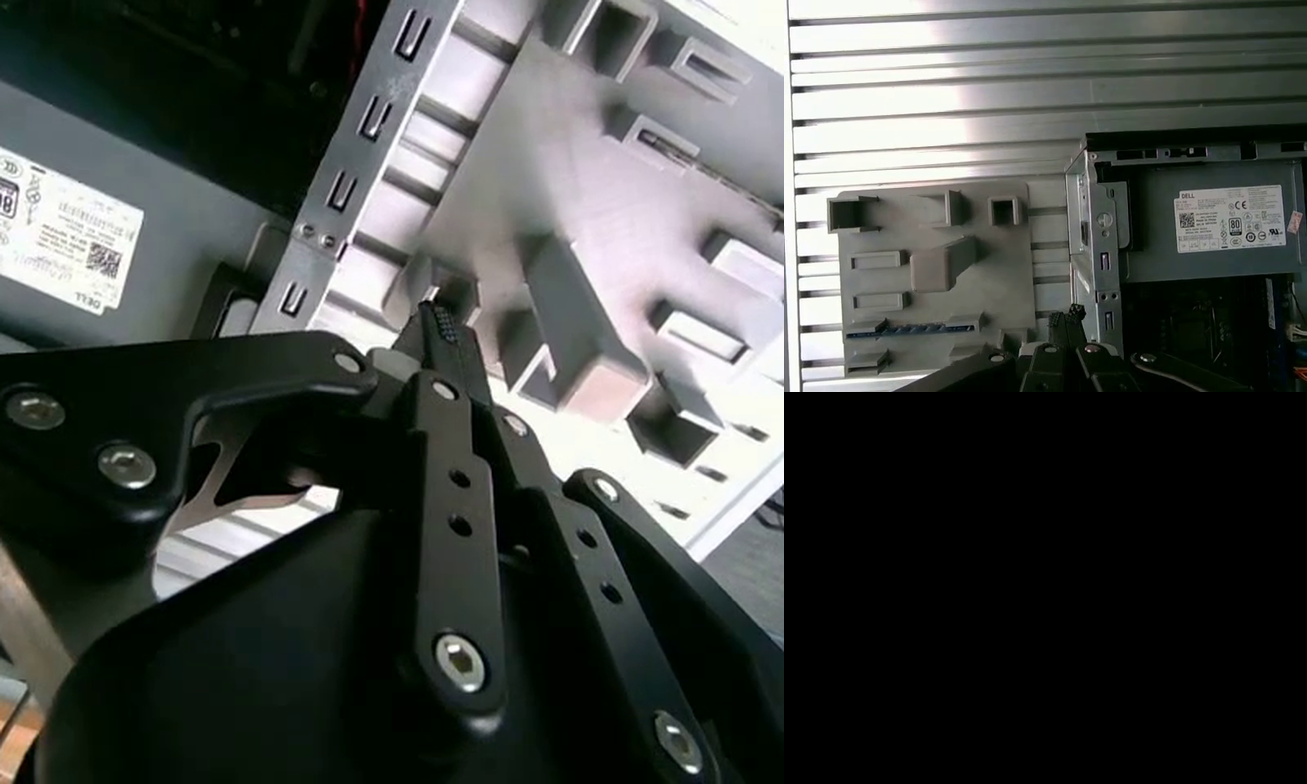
**Question:** Do you think pixel (1058, 347) or pixel (1020, 127) is closer to the camera? Answer in JSON.
**Answer:** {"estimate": "pixel (1058, 347)"}

**Question:** Range to pixel (904, 100), in mm? Answer in JSON.
**Answer:** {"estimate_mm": 378}

**Question:** For pixel (1262, 258) and pixel (860, 107), which is farther from the camera? Answer in JSON.
**Answer:** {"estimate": "pixel (860, 107)"}

**Question:** How much distance lies between pixel (1058, 347) and pixel (904, 100), point to point, in mm? Answer in JSON.
**Answer:** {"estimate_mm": 354}

**Question:** What's the distance to pixel (1305, 289) from the camera position, in mm? Answer in JSON.
**Answer:** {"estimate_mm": 377}

**Question:** need distance pixel (1262, 258) to pixel (1232, 45)
Give it in mm. Answer in JSON.
**Answer:** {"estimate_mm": 292}

**Question:** how far between pixel (1305, 289) and pixel (1020, 127)
Give it in mm. Answer in JSON.
**Answer:** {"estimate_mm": 385}

